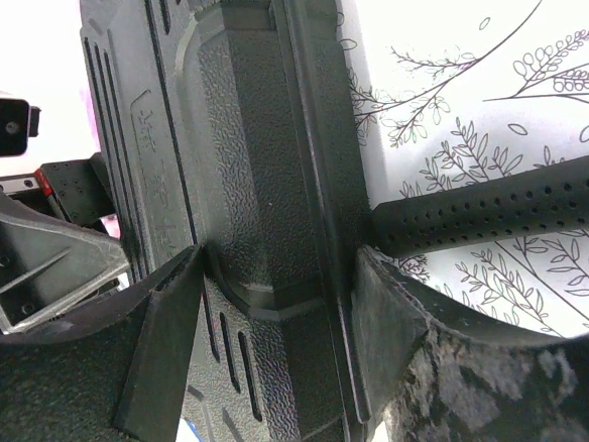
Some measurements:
Query: If the left half of the photo were blacked out, could you still see the black dotted tool handle? Return JSON.
Result: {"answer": "yes"}
Query: After giving the photo a quarter turn to the right, is the gripper below or above the black dotted tool handle? Return JSON.
Result: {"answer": "above"}
